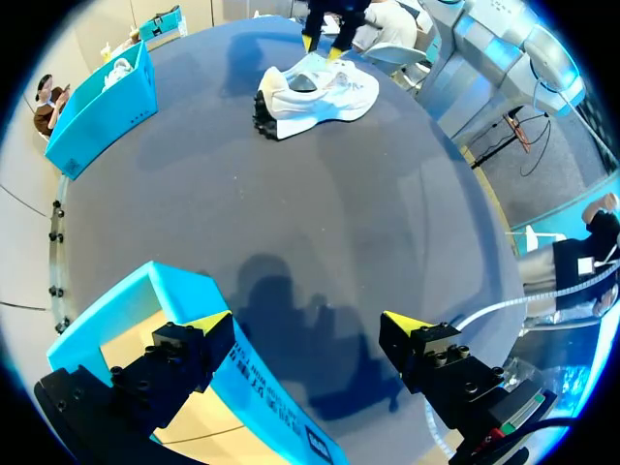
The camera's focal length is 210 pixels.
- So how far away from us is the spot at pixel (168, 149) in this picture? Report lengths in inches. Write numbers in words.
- eleven inches
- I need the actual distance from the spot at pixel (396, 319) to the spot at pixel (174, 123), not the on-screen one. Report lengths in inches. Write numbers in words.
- nineteen inches
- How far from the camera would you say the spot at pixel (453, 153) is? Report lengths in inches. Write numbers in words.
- sixteen inches
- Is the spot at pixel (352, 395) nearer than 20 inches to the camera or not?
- yes
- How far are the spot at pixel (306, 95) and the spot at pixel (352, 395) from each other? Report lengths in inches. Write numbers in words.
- eighteen inches
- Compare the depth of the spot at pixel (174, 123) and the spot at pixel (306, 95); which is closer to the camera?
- the spot at pixel (306, 95)
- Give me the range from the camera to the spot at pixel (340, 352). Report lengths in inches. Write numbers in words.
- ten inches
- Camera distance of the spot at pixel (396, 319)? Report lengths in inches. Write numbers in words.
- four inches
